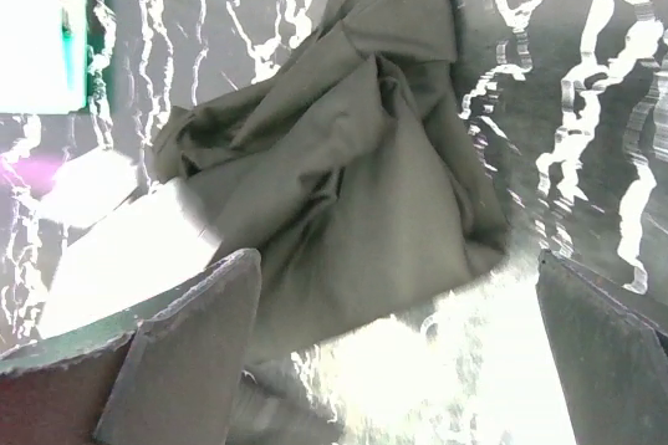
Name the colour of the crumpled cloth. Dark grayish olive
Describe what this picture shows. A crumpled piece of dark fabric lies on a shiny, reflective surface, with two gripper fingers in the foreground and a bright green-edged object in the top left corner.
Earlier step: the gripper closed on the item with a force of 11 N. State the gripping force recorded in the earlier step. 11 N
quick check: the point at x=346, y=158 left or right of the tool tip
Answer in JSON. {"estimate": "left"}
